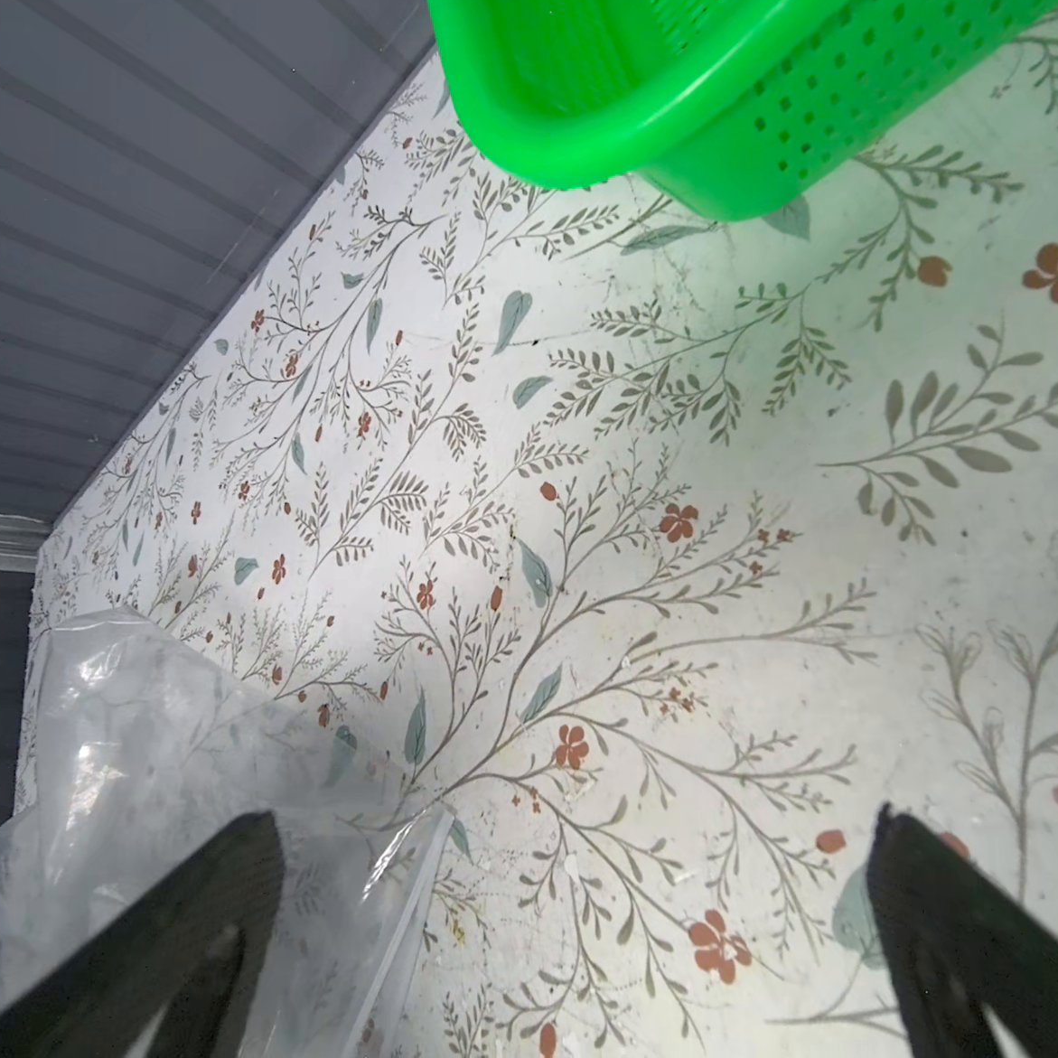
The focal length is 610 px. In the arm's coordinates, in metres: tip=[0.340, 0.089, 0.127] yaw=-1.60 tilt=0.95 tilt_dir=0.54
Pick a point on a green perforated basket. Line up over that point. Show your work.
Green perforated basket: pixel (719, 84)
Where the gripper would land: (797, 772)
Gap right in the picture ~ 0.029 m (measured parallel to the ground, though from here the point appears left of the landing spot)
Gap up in the picture ~ 0.136 m
Picture right, in the arm's axes = (cos(yaw), sin(yaw)) = (cos(-1.60), sin(-1.60)) = (-0.029, -1.000)
Picture up, in the arm's axes = (-sin(yaw), cos(yaw)) = (1.000, -0.029)
Move = gap right * picture right + gap up * picture up = 0.029 * (-0.029, -1.000) + 0.136 * (1.000, -0.029) = (0.135, -0.033) m
New position = tip + move = (0.340, 0.089) + (0.135, -0.033) = (0.475, 0.056) m
Length of the move = sqrt(0.135**2 + (-0.033)**2) = 0.139 m
Lined up before moving (within 0.02 m)? 0.139 >= 0.02, so no
